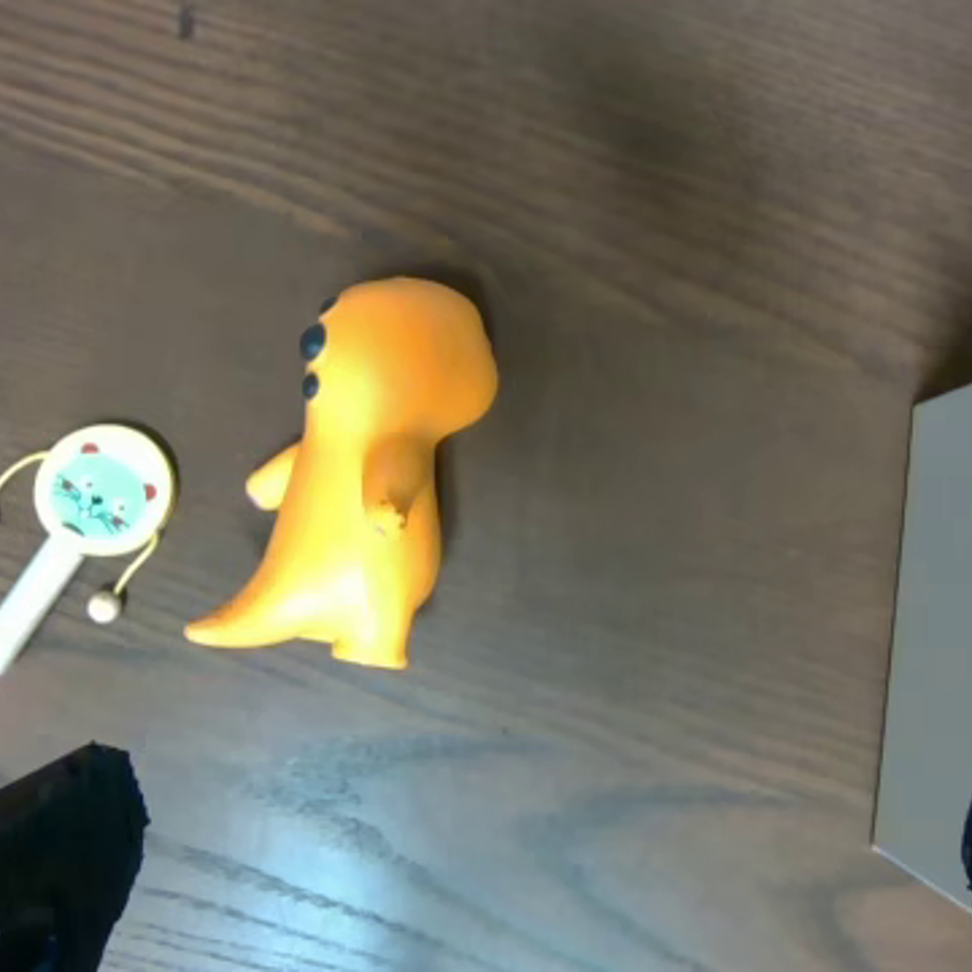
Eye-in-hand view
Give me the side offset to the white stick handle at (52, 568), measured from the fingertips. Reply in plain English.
Looks like 18.5cm to the left.
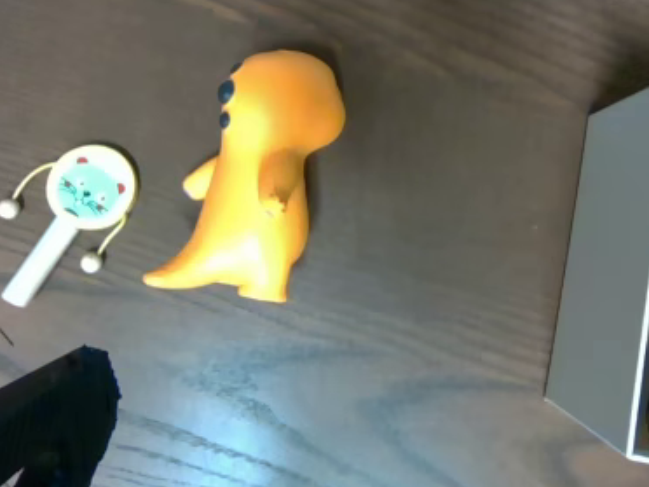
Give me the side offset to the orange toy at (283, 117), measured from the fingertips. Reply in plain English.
Looks like 4.8cm to the left.
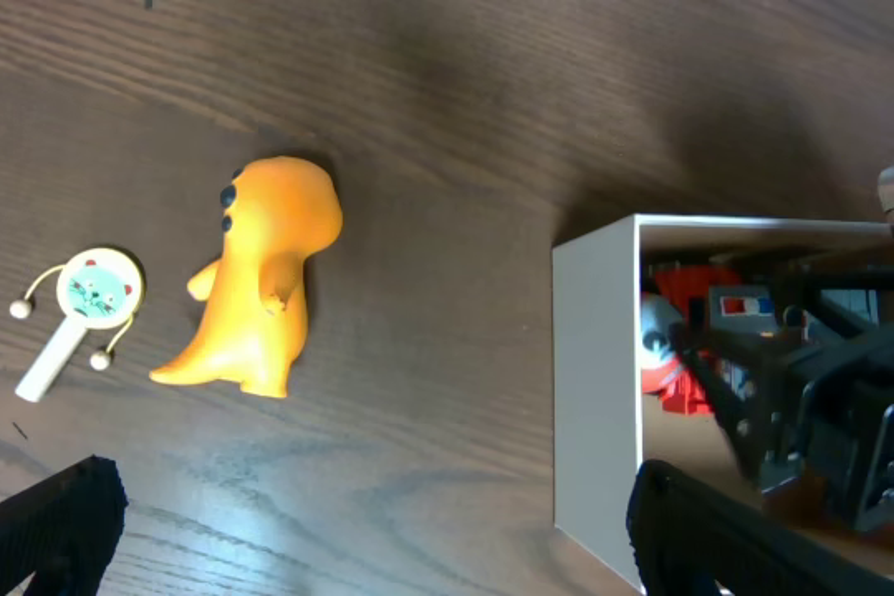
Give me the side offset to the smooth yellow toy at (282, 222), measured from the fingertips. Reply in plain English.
Looks like 4.7cm to the left.
